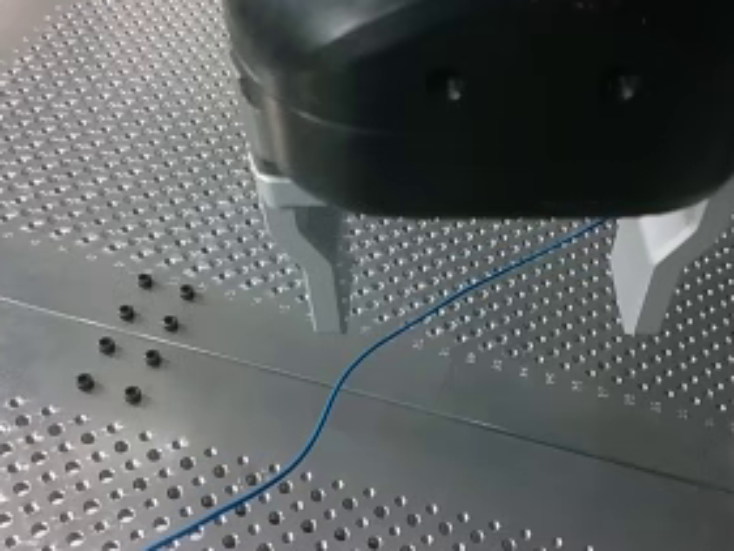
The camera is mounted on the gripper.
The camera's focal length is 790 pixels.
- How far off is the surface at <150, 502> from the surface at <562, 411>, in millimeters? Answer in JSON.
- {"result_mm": 277}
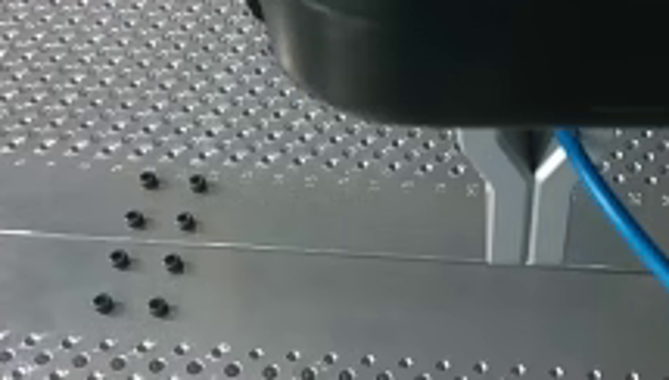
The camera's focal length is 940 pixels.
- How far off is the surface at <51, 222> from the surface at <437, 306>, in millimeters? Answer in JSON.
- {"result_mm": 234}
